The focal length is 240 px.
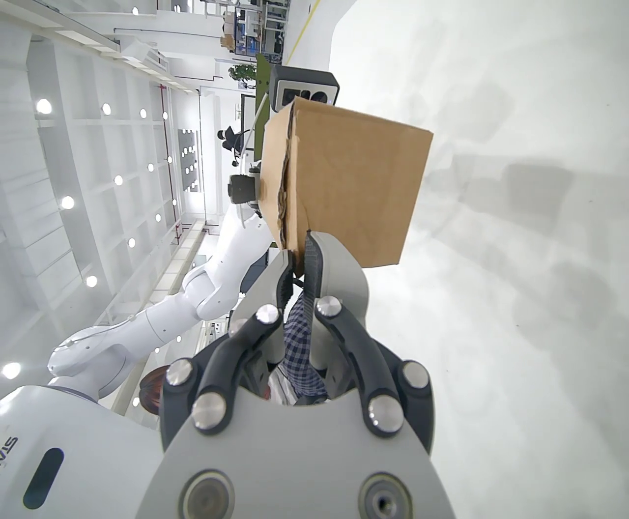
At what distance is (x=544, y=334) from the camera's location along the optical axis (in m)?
0.131

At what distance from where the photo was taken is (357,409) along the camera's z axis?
2.30 inches

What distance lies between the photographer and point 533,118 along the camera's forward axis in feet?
0.437

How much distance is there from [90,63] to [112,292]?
4.409 m

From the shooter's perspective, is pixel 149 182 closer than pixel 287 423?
No

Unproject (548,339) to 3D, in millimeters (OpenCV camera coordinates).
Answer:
(152, 54, 129)

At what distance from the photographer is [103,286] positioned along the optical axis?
4595 millimetres

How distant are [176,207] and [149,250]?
149.5 cm

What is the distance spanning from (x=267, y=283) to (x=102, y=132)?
6258 mm

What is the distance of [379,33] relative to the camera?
1.008 ft

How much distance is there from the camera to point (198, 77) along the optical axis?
5778mm

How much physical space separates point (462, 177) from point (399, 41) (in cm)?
20.8

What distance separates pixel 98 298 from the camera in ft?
14.661

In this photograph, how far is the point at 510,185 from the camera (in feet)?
0.500

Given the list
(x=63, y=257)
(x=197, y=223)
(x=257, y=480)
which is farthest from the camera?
(x=197, y=223)

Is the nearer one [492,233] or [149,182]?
[492,233]

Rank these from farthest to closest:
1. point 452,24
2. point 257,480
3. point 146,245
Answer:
point 146,245, point 452,24, point 257,480

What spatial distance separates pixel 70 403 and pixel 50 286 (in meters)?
4.938

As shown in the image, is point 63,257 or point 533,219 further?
point 63,257

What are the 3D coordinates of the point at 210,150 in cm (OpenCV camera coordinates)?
(-252.3, -271.8, 626.0)

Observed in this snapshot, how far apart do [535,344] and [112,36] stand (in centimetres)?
646.2

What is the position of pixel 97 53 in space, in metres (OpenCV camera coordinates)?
(-3.814, -3.699, 3.924)

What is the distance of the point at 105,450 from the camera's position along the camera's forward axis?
0.300 metres
